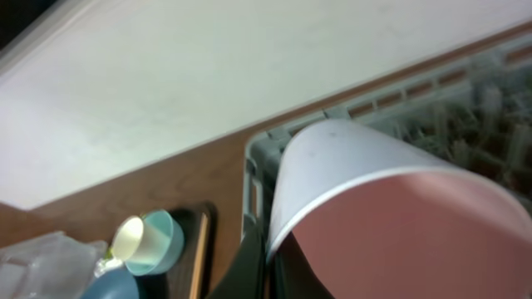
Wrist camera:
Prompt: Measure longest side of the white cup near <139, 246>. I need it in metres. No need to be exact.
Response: About 0.10 metres, I think.

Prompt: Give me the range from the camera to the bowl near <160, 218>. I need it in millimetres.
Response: Estimated at 533 millimetres.

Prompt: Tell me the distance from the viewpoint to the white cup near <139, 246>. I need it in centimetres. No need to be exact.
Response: Looks like 46 centimetres.

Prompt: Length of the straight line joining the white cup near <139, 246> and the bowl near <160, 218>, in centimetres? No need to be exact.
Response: They're about 8 centimetres apart.

